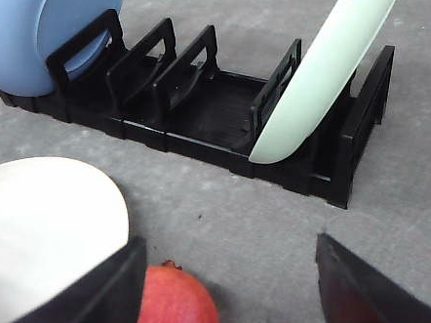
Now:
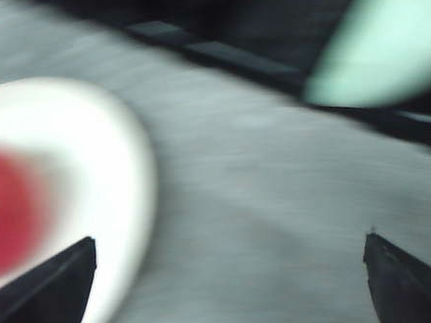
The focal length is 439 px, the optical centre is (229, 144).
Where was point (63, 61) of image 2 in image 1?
[59, 150]
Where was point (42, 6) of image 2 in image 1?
[44, 111]
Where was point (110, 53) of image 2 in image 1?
[97, 143]
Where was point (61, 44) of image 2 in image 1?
[58, 138]
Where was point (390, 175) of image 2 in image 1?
[298, 216]
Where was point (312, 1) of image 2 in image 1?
[245, 108]
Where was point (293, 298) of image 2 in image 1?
[232, 300]
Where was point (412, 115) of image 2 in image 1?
[309, 174]
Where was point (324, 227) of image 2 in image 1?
[254, 252]
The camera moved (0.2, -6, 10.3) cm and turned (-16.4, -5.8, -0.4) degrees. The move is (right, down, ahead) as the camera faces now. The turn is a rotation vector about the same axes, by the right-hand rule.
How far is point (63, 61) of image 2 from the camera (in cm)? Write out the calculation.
In image 1: (59, 150)
Lens distortion: small
Corrected for the turn = (59, 150) rotated by (16.4, 5.8, 0.4) degrees = (104, 22)
Parallax in x = 104 − 63 = 41 px
Pixels from centre = 104 − 229 = -125 px
Depth = (focal length × move right − pixels from centre × move ahead) / parallax = (439 × 0.2 − (-125) × 10.3) / 41 = (87.8 − (-1287.5)) / 41 = 1375.3 / 41 = 33.5 cm
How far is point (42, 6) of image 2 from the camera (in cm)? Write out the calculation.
In image 1: (44, 111)
Lens distortion: small
Corrected for the turn = (44, 111) rotated by (16.4, 5.8, 0.4) degrees = (85, -19)
Parallax in x = 85 − 42 = 43 px
Pixels from centre = 85 − 229 = -144 px
Depth = (focal length × move right − pixels from centre × move ahead) / parallax = (439 × 0.2 − (-144) × 10.3) / 43 = (87.8 − (-1483.2)) / 43 = 1571 / 43 = 36.5 cm
